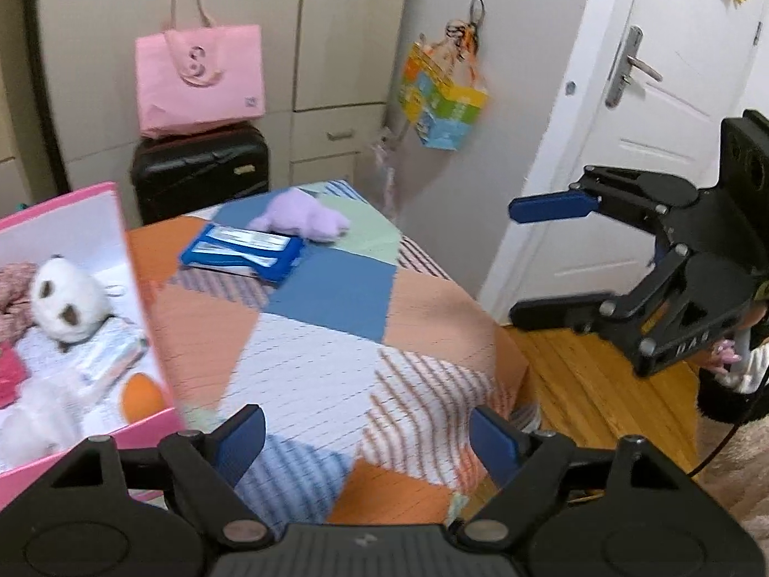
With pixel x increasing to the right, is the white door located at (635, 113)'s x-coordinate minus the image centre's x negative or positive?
Positive.
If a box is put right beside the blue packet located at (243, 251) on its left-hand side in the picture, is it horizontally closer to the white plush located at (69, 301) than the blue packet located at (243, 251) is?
Yes.
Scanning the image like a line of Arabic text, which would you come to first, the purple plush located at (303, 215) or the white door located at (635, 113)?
The white door.
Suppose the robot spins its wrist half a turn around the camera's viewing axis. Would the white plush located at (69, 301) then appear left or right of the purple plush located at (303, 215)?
Right.
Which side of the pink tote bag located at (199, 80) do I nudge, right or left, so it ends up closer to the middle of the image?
Left.
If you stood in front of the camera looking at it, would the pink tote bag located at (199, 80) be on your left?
No.
